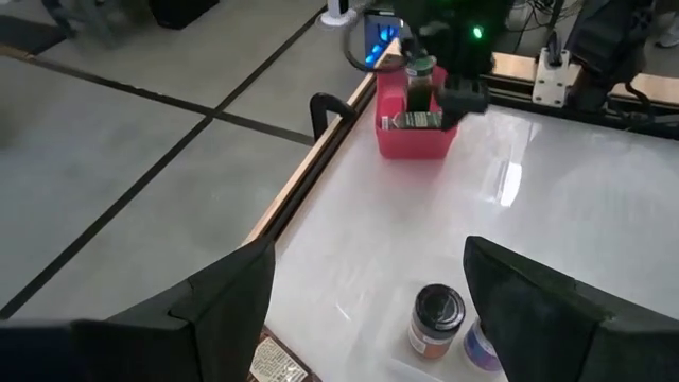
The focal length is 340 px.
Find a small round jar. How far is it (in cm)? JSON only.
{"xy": [439, 304], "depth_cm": 30.8}
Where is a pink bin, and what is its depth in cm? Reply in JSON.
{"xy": [404, 143], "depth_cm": 55.0}
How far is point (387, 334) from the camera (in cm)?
39.9
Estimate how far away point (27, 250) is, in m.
1.590
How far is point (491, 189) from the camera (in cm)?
51.7
